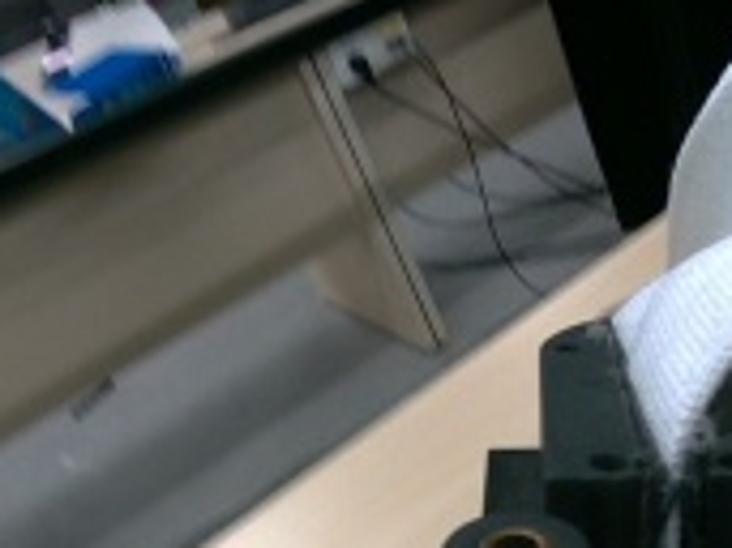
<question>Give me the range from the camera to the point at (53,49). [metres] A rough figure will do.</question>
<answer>1.76</answer>
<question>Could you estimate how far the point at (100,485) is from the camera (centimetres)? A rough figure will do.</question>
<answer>214</answer>
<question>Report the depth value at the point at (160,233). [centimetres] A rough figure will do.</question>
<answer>176</answer>
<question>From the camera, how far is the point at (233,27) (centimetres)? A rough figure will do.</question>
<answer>182</answer>
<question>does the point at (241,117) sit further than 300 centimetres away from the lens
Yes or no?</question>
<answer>no</answer>
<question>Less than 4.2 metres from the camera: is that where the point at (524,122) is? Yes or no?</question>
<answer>yes</answer>
